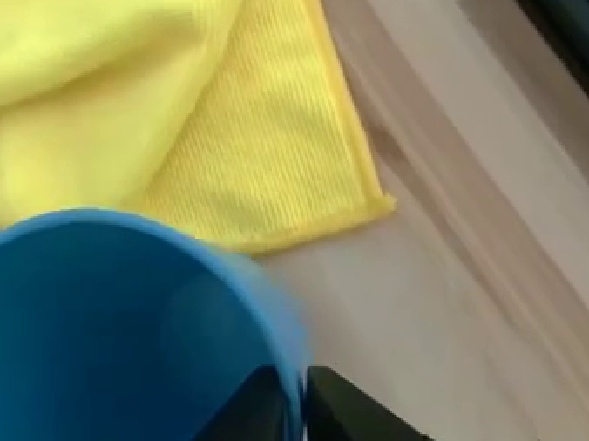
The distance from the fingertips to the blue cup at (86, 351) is 2.5 in.
